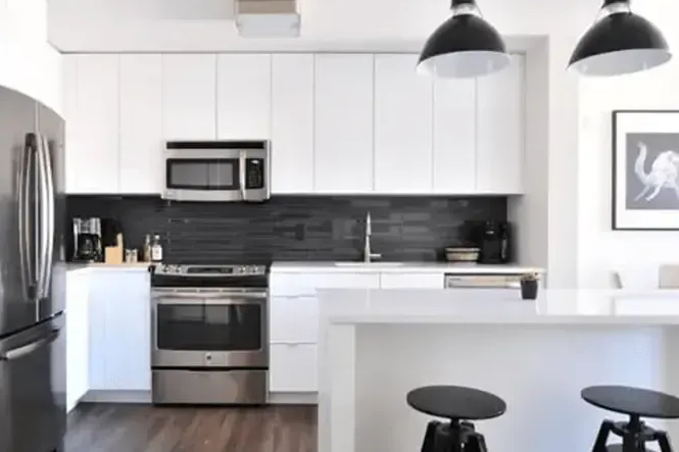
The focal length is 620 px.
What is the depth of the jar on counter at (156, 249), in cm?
462.5
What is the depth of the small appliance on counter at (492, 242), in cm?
470.3
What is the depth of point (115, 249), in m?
4.496
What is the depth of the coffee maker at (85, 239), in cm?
461.3
